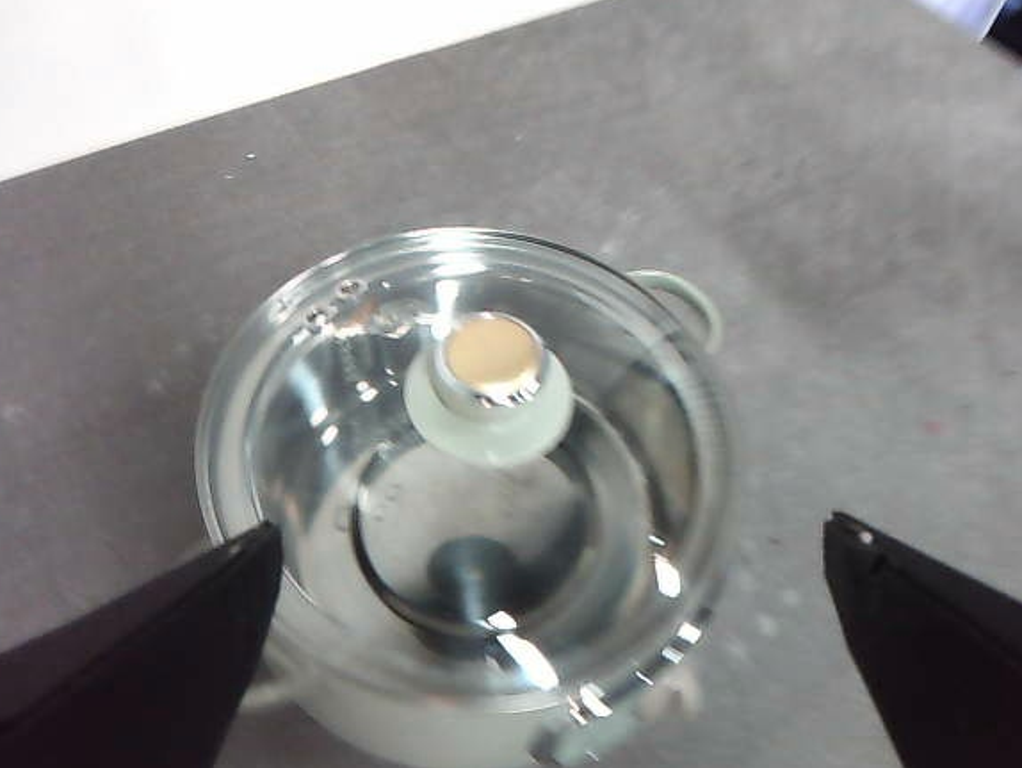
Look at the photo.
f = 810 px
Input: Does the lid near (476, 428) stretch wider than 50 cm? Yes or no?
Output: No.
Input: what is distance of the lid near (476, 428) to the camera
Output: I'd say 32.5 cm.
